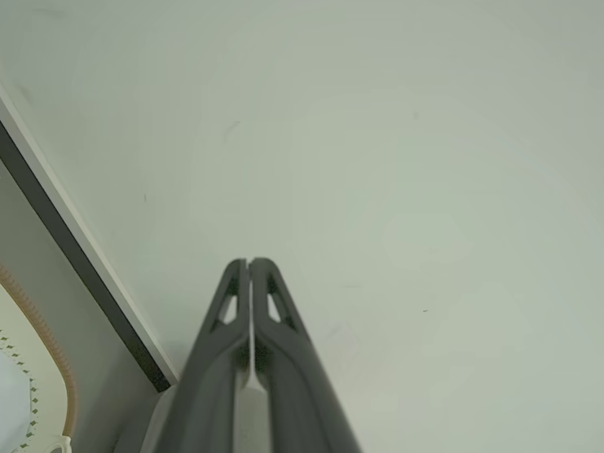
Operator: What's the camera's distance to pixel (339, 239)?
Options: 26in | 37in
Robot: 26in
Operator: Taking 15in as the threshold, is pixel (132, 46) beyond it from the camera?
Options: Yes | No
Robot: Yes
Operator: Which is closer to where the photo was taken from, pixel (175, 332) or pixel (28, 275)?
Options: pixel (175, 332) | pixel (28, 275)
Robot: pixel (28, 275)
Operator: From the camera's viewpoint, is pixel (566, 449) closer in than pixel (8, 263)?
Options: No | Yes
Robot: No
Operator: please estimate depth for pixel (304, 272)
Options: 12in | 19in | 28in | 8in
Robot: 28in
